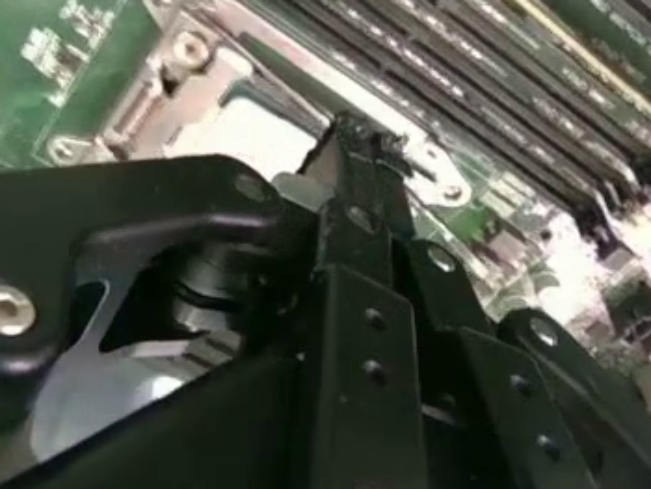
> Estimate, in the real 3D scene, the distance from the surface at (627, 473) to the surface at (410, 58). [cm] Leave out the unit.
11.3
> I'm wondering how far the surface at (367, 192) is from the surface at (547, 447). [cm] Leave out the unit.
6.0
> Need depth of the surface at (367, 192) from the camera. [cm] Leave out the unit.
13.4
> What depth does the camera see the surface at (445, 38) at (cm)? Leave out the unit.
17.9
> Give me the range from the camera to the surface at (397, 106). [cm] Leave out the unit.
19.0
